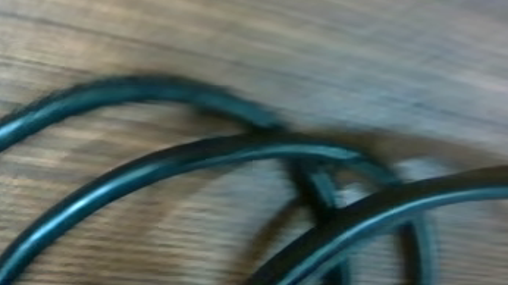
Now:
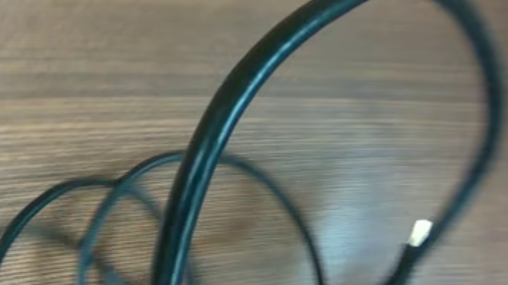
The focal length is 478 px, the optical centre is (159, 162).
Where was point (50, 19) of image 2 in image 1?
out of view
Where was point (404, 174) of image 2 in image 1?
out of view
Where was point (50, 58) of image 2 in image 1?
out of view
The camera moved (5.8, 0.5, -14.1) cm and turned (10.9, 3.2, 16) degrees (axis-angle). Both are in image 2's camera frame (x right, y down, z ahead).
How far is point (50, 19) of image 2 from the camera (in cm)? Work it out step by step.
Match in image 1: out of view, so can't triangulate
Estimated depth ~ 24.8 cm
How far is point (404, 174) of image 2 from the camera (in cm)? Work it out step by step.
Match in image 1: out of view, so can't triangulate
Estimated depth ~ 31.6 cm
